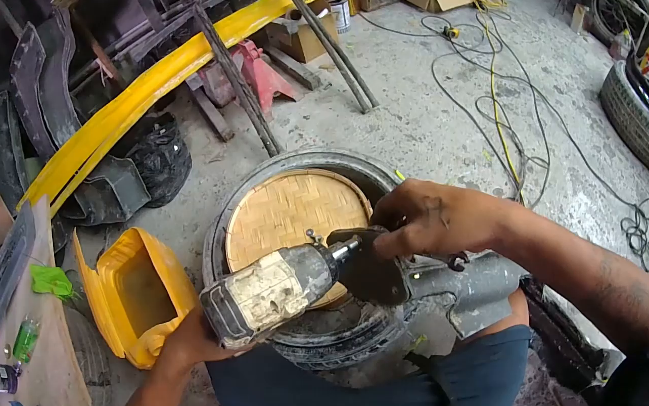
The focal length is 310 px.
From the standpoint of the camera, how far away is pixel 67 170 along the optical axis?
95.9 centimetres

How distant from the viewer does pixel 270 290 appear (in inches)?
9.37

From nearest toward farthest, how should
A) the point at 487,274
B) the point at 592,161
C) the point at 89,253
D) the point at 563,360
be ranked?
1. the point at 487,274
2. the point at 563,360
3. the point at 592,161
4. the point at 89,253

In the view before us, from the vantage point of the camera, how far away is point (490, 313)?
38.4 centimetres

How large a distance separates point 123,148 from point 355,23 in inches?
56.92

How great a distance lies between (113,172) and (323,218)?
3.137ft

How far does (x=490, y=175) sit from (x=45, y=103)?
1.83m

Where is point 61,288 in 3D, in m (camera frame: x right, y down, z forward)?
(-0.640, 0.191, 0.531)

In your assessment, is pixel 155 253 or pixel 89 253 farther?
pixel 89 253

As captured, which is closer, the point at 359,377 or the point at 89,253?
the point at 359,377

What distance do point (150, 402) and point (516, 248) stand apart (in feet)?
1.29

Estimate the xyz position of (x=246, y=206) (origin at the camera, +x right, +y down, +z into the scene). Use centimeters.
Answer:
(-18.1, 0.7, 70.7)

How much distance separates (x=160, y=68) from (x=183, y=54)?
0.12 m

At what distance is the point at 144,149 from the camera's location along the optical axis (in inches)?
45.64

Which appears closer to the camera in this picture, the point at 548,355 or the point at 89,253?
the point at 548,355

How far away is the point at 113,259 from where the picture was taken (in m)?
0.88

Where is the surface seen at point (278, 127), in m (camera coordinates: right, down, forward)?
(-0.193, -0.326, 1.301)

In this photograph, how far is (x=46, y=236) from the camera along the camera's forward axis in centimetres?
61.6

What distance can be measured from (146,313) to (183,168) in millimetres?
609

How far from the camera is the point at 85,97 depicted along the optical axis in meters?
1.42

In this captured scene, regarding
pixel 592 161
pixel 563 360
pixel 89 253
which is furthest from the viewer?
pixel 89 253

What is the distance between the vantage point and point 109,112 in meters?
1.00

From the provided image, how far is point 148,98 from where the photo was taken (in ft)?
3.48
